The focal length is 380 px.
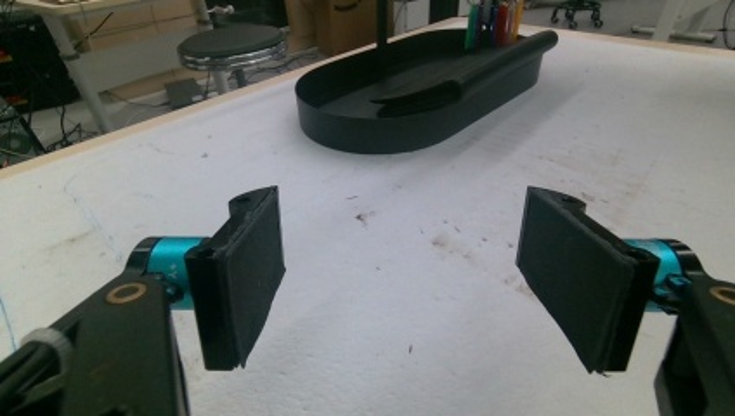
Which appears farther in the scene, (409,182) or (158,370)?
(409,182)

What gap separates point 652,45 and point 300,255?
54.1cm

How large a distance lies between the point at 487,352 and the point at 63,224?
27.0 centimetres

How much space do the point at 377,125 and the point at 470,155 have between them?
7.5 centimetres

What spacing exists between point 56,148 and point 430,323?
199.8cm

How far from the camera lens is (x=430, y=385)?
0.150 meters

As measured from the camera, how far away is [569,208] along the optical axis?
8.9cm

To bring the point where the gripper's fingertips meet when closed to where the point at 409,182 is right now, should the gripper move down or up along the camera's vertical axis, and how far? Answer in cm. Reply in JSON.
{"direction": "up", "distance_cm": 2.5}

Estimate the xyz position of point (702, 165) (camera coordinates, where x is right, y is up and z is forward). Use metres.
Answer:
(0.234, 0.030, 0.261)

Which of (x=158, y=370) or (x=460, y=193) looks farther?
(x=460, y=193)

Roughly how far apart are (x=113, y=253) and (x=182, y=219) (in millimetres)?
43

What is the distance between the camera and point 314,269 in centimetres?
20.2

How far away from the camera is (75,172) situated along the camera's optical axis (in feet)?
0.979

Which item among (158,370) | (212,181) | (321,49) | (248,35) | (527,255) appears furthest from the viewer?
(321,49)

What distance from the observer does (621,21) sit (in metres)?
2.931

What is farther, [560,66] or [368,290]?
[560,66]

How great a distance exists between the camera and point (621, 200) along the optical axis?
23.6 centimetres

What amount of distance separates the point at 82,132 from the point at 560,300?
7.057 ft

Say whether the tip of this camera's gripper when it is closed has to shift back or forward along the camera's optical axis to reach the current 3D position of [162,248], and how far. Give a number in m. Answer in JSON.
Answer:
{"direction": "back", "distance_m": 0.033}

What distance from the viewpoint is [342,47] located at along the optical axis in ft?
8.171

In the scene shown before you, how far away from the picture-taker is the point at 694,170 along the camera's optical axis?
25.6cm

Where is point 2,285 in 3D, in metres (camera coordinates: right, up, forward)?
(-0.200, -0.042, 0.205)

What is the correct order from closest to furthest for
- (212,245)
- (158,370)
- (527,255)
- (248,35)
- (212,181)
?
(158,370) < (212,245) < (527,255) < (212,181) < (248,35)

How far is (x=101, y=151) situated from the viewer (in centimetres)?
32.5

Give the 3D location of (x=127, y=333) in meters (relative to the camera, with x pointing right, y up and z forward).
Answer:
(-0.037, -0.019, 0.057)

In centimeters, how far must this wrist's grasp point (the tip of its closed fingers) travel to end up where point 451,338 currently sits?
7.7

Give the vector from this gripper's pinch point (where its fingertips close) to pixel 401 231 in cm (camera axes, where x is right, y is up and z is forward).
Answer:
(1.0, -0.6, 10.9)
